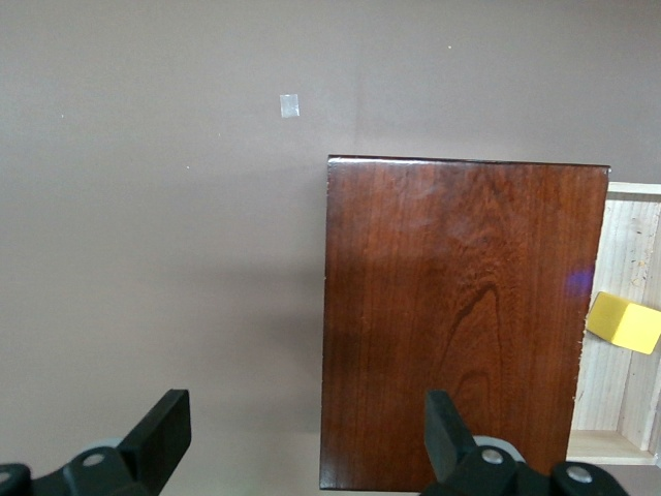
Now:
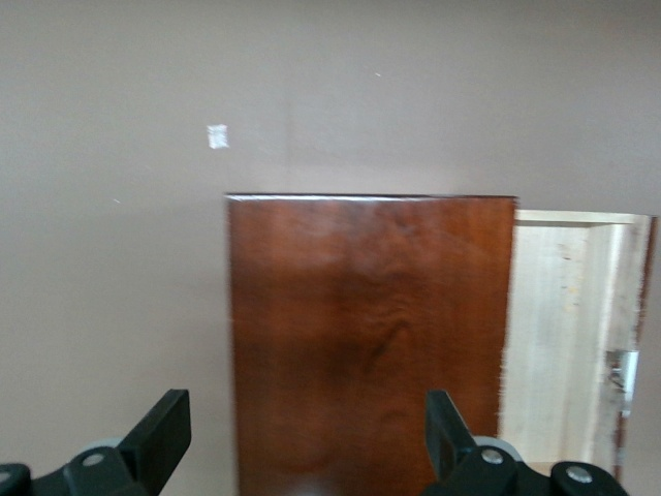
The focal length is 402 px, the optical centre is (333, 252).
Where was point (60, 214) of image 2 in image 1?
[133, 179]
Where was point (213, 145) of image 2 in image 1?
[284, 114]
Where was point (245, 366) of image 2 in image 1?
[336, 323]
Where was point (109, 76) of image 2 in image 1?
[185, 44]
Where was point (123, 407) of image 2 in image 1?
[187, 368]
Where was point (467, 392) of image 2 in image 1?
[547, 354]
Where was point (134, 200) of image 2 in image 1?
[205, 167]
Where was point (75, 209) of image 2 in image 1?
[147, 174]
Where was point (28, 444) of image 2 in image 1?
[98, 399]
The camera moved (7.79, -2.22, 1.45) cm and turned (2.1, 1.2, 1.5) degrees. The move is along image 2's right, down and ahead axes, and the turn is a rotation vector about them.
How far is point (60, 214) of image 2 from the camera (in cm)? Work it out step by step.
In image 1: (133, 179)
Lens distortion: small
With the camera's turn undone = (133, 179) rotated by (-2.1, -1.2, -1.5) degrees = (122, 199)
Parallax in x = 122 - 60 = 62 px
Pixels from centre = 122 - 333 = -211 px
Depth = (focal length * move right - pixels from centre * move ahead) / parallax = (402 * 7.79 - (-211) * 1.45) / 62 = (3131.58 - (-305.95)) / 62 = 3437.53 / 62 = 55.4 cm
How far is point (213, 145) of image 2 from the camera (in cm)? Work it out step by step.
In image 1: (284, 114)
Lens distortion: small
With the camera's turn undone = (284, 114) rotated by (-2.1, -1.2, -1.5) degrees = (273, 131)
Parallax in x = 273 - 213 = 60 px
Pixels from centre = 273 - 333 = -60 px
Depth = (focal length * move right - pixels from centre * move ahead) / parallax = (402 * 7.79 - (-60) * 1.45) / 60 = (3131.58 - (-87)) / 60 = 3218.58 / 60 = 53.6 cm
